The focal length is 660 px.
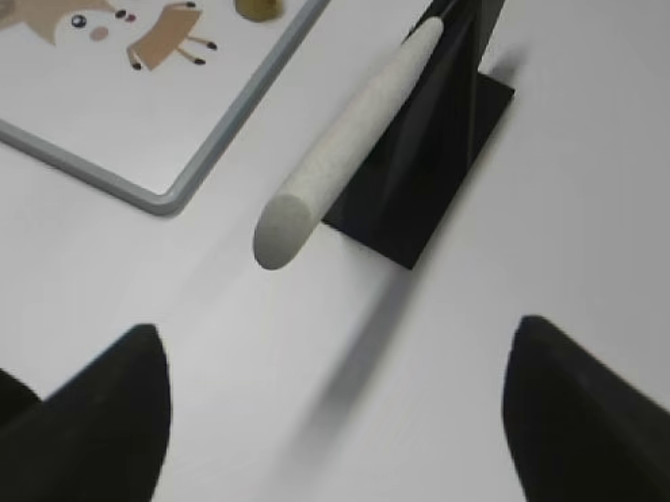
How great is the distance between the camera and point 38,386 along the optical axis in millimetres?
334

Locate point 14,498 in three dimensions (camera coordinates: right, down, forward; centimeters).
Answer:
(-3.3, 2.6, 7.1)

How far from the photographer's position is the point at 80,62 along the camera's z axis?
1.363ft

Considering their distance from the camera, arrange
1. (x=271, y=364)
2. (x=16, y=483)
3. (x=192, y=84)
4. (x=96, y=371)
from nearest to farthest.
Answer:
(x=16, y=483)
(x=96, y=371)
(x=271, y=364)
(x=192, y=84)

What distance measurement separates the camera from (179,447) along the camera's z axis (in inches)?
12.86

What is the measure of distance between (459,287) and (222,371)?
0.139 m

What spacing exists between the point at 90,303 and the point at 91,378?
0.900 ft

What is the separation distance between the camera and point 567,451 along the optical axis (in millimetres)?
96

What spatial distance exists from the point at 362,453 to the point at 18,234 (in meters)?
0.219

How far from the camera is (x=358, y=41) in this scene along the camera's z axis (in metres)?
0.452

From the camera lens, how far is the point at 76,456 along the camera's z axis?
0.273 ft

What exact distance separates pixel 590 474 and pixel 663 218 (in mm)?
364

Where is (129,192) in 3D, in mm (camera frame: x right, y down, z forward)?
(-115, -33, 376)

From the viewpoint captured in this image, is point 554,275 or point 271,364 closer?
point 271,364

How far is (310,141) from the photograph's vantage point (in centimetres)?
41.5

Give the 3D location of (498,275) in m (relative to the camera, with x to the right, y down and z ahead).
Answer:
(0.095, 0.014, 0.382)

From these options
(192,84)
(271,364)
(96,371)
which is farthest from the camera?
(192,84)

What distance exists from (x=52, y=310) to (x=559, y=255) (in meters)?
0.284

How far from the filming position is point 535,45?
1.522 feet

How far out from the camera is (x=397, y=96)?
25.5 centimetres

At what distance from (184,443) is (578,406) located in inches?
10.57

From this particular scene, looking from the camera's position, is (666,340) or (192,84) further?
(192,84)

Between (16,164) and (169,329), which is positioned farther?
(16,164)
